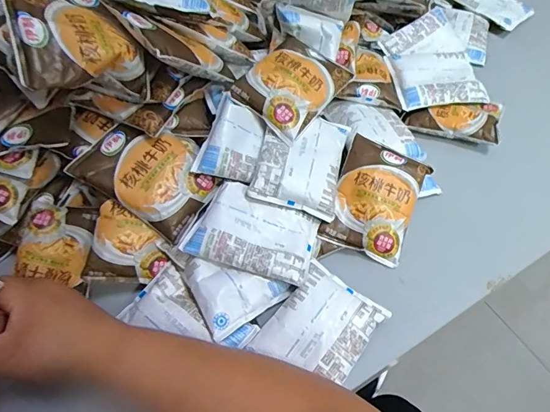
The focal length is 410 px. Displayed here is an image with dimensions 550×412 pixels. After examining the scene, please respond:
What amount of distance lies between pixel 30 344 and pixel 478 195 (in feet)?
1.574

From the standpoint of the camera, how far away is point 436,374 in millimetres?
1148

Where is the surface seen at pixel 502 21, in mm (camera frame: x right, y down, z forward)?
(368, -299, 641)

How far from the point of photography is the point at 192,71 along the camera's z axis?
42.2 cm

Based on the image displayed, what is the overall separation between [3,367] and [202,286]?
0.163m

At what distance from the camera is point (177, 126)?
1.535 ft

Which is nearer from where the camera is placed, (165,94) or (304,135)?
(165,94)

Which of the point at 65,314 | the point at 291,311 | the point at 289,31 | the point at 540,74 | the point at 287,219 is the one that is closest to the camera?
the point at 65,314

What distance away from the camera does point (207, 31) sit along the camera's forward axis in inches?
17.67

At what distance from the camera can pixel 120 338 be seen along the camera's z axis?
0.340m

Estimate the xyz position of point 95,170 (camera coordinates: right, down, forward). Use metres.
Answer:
(-0.176, -0.035, 0.426)

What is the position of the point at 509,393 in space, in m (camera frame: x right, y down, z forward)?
(0.632, 0.506, 1.065)

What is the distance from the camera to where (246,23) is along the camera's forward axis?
1.684 feet

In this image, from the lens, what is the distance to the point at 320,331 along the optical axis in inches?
15.34

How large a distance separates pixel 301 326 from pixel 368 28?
1.434 ft

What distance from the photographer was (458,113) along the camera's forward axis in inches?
20.82

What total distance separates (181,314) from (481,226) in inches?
13.85

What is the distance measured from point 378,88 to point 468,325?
0.907 metres

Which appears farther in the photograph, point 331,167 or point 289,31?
point 289,31

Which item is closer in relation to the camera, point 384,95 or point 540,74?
point 384,95

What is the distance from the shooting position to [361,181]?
452mm

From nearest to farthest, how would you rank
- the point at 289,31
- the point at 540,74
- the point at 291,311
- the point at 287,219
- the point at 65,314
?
the point at 65,314
the point at 291,311
the point at 287,219
the point at 289,31
the point at 540,74

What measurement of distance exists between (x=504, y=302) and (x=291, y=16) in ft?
3.903
